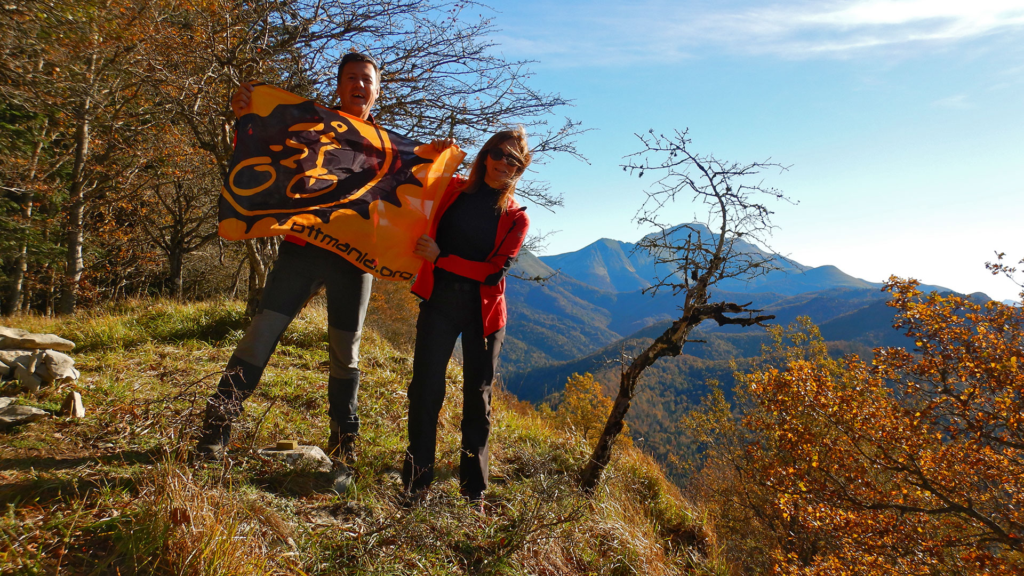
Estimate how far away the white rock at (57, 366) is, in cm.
353.9
